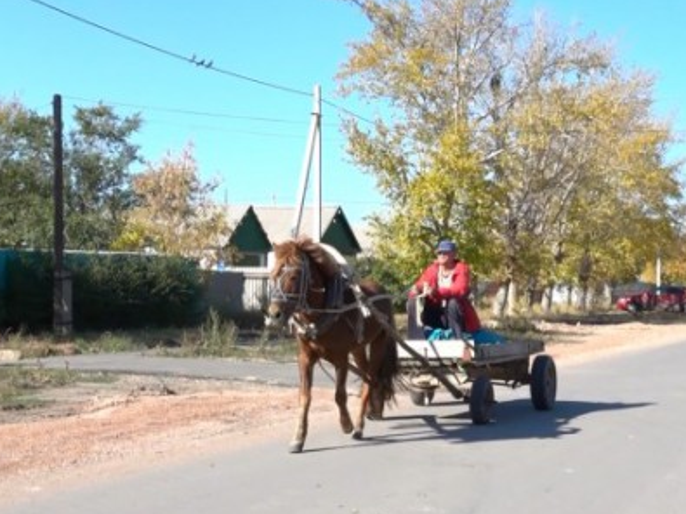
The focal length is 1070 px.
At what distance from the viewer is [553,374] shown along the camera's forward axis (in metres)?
13.8

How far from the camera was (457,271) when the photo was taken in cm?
1205

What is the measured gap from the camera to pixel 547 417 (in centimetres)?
1314

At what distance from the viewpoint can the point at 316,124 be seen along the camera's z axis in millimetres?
31656

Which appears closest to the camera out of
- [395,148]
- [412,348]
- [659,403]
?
[412,348]

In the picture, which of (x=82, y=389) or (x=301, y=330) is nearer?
(x=301, y=330)

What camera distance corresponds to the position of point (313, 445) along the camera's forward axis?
10.8 m

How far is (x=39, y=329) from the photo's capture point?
27102 mm

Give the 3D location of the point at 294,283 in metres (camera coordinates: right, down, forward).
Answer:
(-0.44, 0.24, 9.67)

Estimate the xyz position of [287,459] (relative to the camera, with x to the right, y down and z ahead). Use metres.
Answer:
(-0.52, 1.89, 9.92)

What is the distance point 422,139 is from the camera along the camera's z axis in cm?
3218

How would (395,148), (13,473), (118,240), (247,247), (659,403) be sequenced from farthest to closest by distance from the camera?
(247,247)
(118,240)
(395,148)
(659,403)
(13,473)

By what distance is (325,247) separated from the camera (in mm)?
10806

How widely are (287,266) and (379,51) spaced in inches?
959

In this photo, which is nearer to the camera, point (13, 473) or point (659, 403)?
point (13, 473)

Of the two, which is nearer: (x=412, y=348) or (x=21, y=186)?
(x=412, y=348)

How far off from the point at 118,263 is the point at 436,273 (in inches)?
740

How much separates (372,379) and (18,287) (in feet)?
58.7

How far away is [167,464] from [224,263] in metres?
34.3

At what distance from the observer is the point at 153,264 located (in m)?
30.4

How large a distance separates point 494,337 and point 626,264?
39648 mm

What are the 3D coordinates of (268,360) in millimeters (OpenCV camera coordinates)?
(-1523, 2108, 21696)

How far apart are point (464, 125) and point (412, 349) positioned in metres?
20.9
